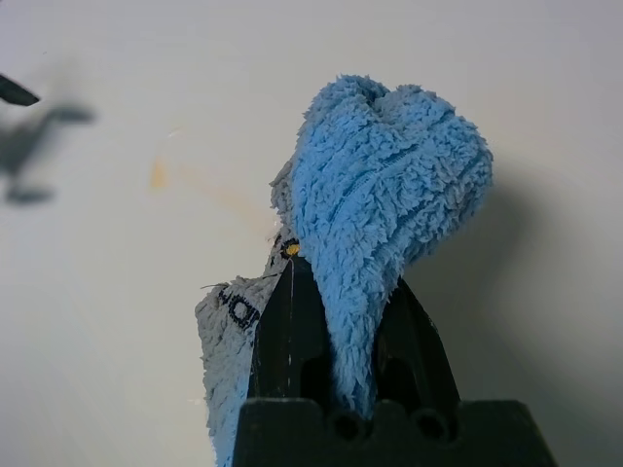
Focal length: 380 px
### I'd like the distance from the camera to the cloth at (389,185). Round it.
0.09 metres

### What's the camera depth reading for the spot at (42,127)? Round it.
0.42 metres

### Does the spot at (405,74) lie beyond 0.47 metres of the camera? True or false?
False

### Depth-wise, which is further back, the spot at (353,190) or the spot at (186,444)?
The spot at (186,444)

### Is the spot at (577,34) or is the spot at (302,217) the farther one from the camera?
The spot at (577,34)

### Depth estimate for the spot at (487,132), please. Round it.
0.19 metres

